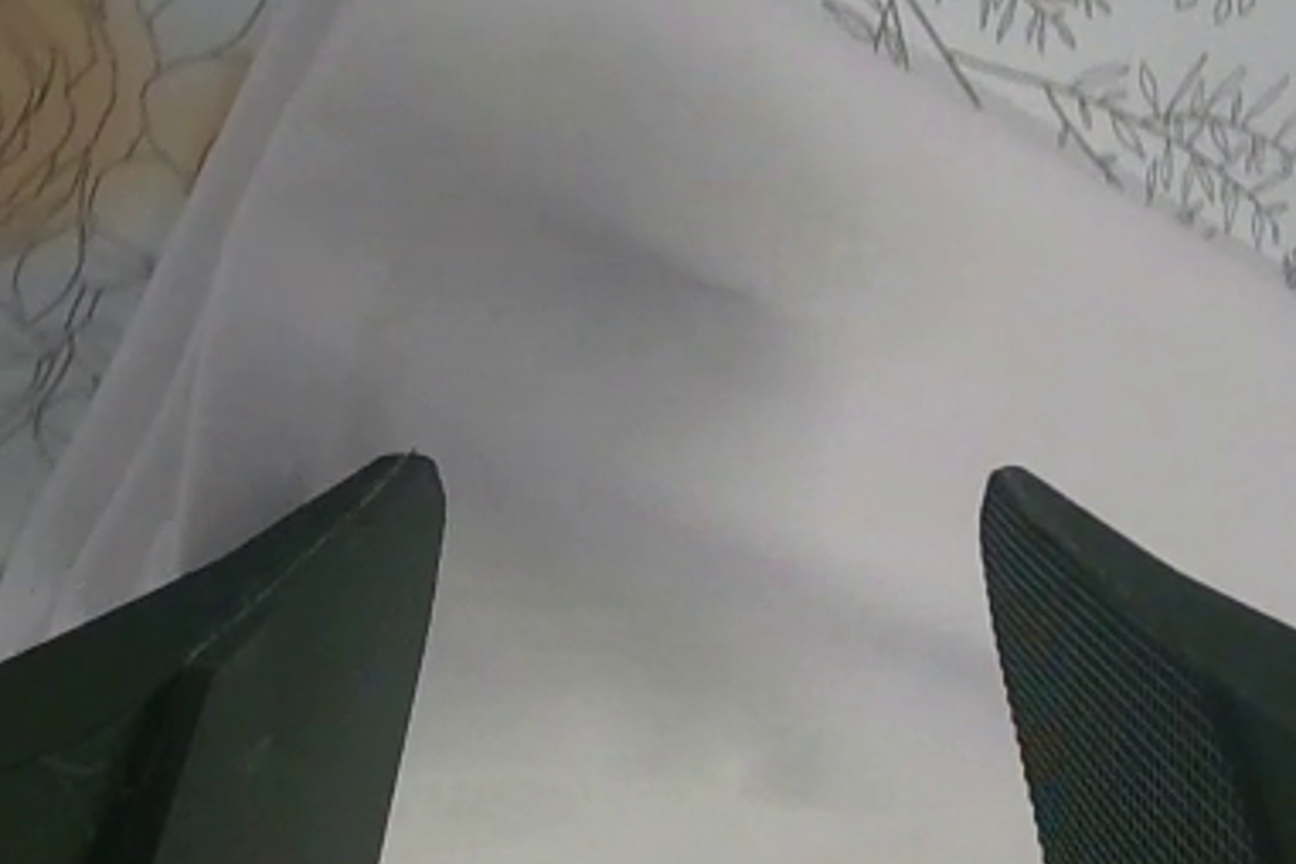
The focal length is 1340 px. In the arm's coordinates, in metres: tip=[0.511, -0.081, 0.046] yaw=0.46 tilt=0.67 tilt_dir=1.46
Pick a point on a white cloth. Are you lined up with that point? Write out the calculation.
White cloth: pixel (545, 216)
Spot straight below the gripper: (622, 408)
Gap right in the image: about -0.009 m
Gap up in the image: about 0.026 m
Image right, in the arm's axes = (cos(yaw), sin(yaw)) = (cos(0.46), sin(0.46)) = (0.896, 0.444)
Image up, in the arm's axes = (-sin(yaw), cos(yaw)) = (-0.444, 0.896)
Move = gap right * image right + gap up * image up = -0.009 * (0.896, 0.444) + 0.026 * (-0.444, 0.896) = (-0.020, 0.019) m
New position = tip + move = (0.511, -0.081) + (-0.020, 0.019) = (0.491, -0.062) m
Length of the move = sqrt((-0.020)^2 + 0.019^2) = 0.028 m
Lined up (within 0.02 m)? 0.028 >= 0.02, so no
